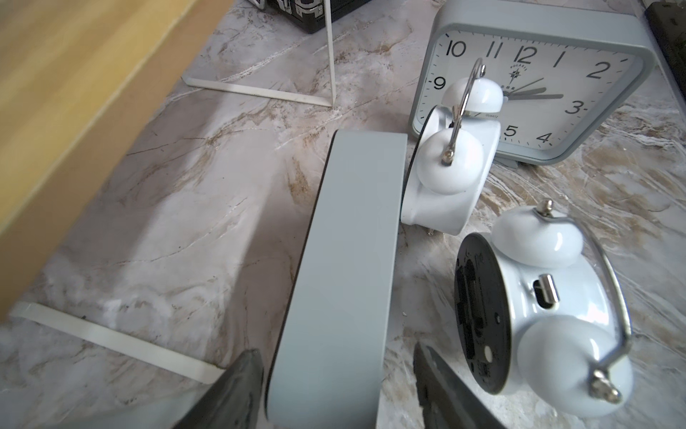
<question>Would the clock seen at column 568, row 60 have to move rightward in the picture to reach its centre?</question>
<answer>no</answer>
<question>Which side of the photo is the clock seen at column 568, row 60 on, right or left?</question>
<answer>right</answer>
